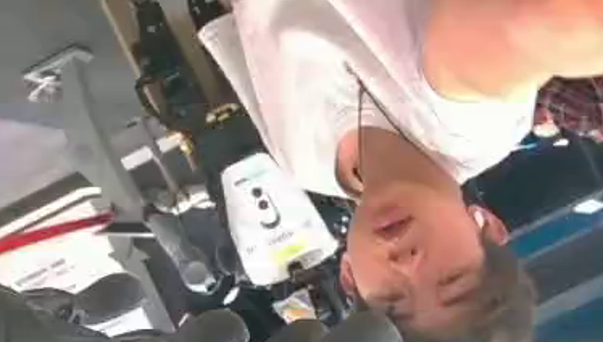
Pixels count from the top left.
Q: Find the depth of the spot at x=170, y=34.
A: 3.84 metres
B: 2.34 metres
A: B
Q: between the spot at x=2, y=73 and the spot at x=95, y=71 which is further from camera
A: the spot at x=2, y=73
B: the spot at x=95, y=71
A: B
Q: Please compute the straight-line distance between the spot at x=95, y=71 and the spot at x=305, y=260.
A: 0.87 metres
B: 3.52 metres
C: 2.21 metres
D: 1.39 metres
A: C
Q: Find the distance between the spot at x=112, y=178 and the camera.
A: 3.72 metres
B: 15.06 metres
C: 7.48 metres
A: A
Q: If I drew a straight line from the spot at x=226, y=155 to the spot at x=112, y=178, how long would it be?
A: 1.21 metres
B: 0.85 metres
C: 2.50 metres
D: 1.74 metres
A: D
